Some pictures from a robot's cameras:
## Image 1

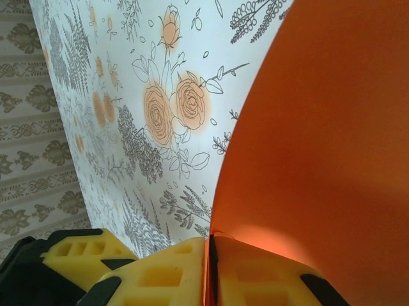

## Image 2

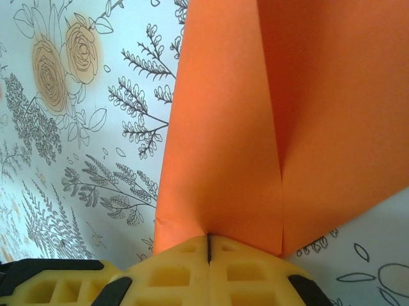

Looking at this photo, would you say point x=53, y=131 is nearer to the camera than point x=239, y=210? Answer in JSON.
{"value": false}

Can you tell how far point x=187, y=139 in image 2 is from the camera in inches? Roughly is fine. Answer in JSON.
{"value_in": 3}

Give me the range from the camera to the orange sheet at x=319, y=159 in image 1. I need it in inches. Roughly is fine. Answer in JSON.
{"value_in": 3}

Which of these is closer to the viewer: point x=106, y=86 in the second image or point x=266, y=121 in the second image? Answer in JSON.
{"value": "point x=266, y=121 in the second image"}

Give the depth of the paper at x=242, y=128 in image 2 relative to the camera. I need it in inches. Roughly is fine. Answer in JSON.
{"value_in": 3}

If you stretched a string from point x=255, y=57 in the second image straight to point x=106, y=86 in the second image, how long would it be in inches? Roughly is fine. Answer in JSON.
{"value_in": 3}

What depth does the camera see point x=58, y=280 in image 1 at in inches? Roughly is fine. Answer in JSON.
{"value_in": 7}

